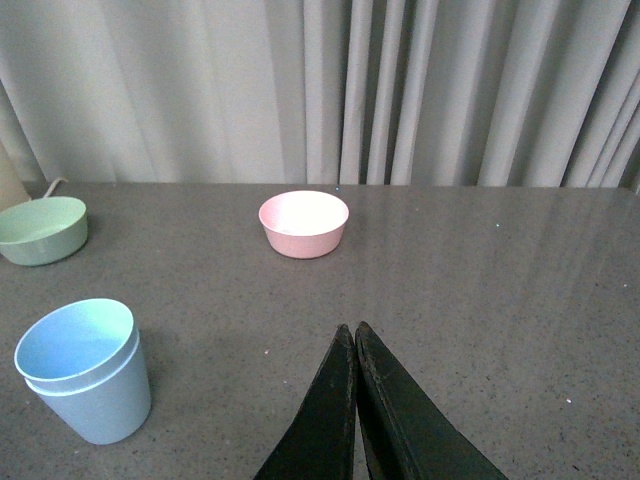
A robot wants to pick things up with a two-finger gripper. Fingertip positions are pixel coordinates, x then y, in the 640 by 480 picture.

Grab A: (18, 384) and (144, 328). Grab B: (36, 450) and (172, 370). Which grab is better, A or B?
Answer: A

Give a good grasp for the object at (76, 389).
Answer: [[20, 395], [148, 333]]

